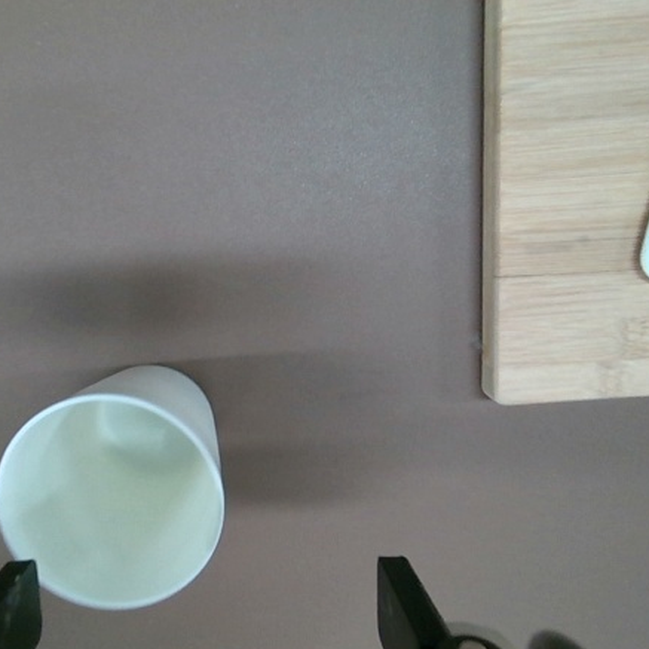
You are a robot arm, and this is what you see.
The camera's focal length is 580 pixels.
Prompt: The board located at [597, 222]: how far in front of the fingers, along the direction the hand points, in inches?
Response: approx. 2.9 in

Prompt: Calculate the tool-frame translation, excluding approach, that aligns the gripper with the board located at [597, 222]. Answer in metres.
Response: right 0.152 m / up 0.106 m

